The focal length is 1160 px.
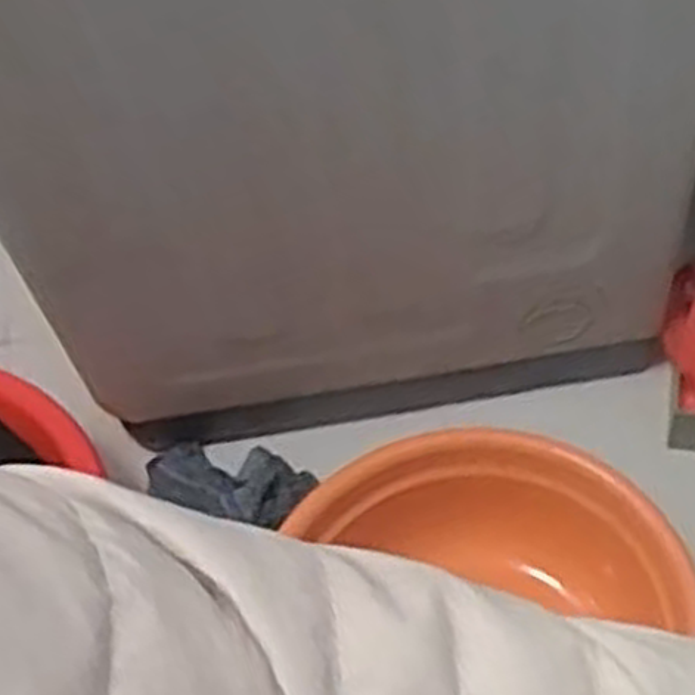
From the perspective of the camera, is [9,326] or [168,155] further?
[9,326]

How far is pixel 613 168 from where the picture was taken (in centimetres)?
85.3

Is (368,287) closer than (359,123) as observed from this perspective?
No

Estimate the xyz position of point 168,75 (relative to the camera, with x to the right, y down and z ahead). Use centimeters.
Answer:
(-11.2, -17.5, 80.1)

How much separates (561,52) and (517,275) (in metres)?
0.209

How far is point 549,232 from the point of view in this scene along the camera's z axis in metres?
0.901

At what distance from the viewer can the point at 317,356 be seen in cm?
100.9

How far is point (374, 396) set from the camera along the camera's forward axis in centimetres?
107.0

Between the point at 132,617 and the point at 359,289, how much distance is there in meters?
0.695

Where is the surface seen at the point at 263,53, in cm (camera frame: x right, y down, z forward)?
(-5.1, -18.6, 78.0)

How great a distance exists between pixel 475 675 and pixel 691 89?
589 mm

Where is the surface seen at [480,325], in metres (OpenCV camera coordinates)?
(0.112, -0.018, 0.973)

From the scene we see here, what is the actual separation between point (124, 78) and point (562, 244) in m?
0.340

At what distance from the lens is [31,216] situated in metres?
0.914

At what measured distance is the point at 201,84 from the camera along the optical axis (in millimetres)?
808

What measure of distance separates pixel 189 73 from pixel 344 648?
56.4 centimetres

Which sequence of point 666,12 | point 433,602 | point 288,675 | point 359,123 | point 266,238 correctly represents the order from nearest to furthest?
1. point 288,675
2. point 433,602
3. point 666,12
4. point 359,123
5. point 266,238

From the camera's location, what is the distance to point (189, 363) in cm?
101.8

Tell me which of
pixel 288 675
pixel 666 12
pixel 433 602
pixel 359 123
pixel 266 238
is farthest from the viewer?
pixel 266 238

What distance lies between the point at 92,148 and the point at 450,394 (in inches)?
15.74

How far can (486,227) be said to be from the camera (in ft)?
2.956

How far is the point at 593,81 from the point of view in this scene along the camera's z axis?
793mm

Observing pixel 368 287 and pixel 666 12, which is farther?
pixel 368 287
